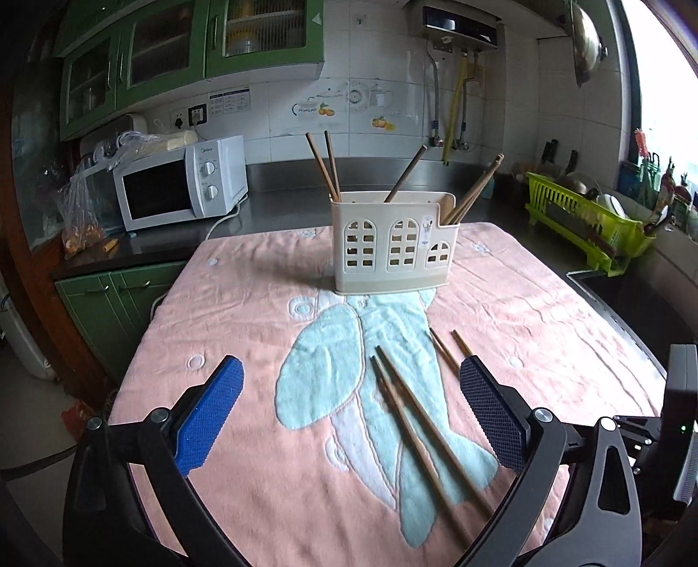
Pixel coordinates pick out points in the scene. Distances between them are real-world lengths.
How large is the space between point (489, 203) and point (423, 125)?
447 mm

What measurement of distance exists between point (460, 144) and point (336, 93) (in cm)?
59.9

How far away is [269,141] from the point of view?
967mm

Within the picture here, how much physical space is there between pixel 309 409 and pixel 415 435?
0.354ft

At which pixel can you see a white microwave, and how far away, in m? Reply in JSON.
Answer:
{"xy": [179, 188], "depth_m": 0.674}

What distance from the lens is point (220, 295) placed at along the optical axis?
0.403m

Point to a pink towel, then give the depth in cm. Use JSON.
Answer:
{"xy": [244, 305], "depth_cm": 38.0}

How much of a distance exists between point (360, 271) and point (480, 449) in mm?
283

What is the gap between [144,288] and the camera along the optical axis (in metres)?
0.642

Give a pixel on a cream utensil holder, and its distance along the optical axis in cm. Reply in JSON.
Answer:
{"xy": [395, 247], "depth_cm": 37.5}

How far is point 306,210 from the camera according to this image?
799 millimetres

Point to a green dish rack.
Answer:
(589, 223)

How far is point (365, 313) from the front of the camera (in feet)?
1.225

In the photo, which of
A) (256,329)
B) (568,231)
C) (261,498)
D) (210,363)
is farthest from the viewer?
(568,231)

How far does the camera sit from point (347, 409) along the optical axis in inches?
9.78

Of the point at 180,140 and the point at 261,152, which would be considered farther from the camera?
the point at 261,152

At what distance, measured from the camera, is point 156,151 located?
24.34 inches

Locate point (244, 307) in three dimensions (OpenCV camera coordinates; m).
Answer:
(-0.159, 0.038, 0.376)

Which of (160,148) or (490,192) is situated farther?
(490,192)

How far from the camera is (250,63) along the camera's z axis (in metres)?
0.549

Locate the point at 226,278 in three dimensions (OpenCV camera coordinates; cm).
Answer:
(-22.3, -0.5, 44.4)
